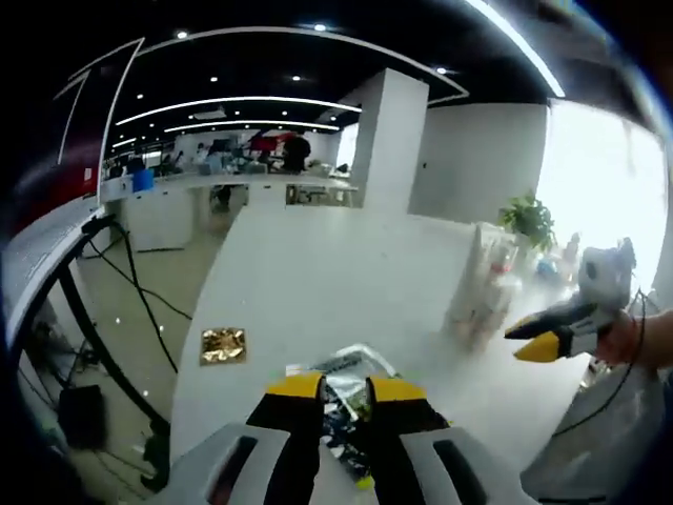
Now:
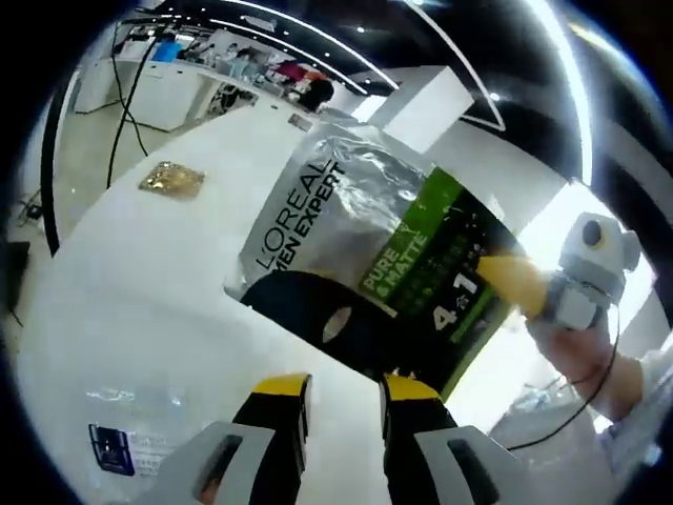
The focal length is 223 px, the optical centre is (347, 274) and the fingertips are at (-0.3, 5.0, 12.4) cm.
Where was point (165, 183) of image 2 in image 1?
[218, 353]
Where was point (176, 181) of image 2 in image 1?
[225, 347]
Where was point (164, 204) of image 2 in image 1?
[226, 373]
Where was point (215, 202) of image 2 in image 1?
[262, 354]
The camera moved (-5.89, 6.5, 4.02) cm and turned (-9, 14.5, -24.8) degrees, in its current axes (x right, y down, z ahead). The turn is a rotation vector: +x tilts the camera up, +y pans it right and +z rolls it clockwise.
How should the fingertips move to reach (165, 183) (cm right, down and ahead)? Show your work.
Match in image 1: (218, 353)
Lens distortion: too large to triangulate
Estimated depth ≈ 14.6 cm
Right of the camera ≈ -17.3 cm
Down from the camera ≈ -8.7 cm
From the fingertips = (right, down, depth) − fingertips = (-17.3, -8.7, 14.6) − (-0.3, 5.0, 12.4) = (-17.0, -13.7, 2.2) cm
Would closing now pinch that exact spot? no
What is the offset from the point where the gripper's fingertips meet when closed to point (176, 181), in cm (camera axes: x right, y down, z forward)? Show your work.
Match in image 1: (225, 347)
Lens distortion: too large to triangulate
Estimated depth ≈ 15.8 cm
Right of the camera ≈ -17.0 cm
Down from the camera ≈ -9.2 cm
From the fingertips = (right, down, depth) − fingertips = (-17.0, -9.2, 15.8) − (-0.3, 5.0, 12.4) = (-16.7, -14.2, 3.4) cm
Would closing now pinch that exact spot? no
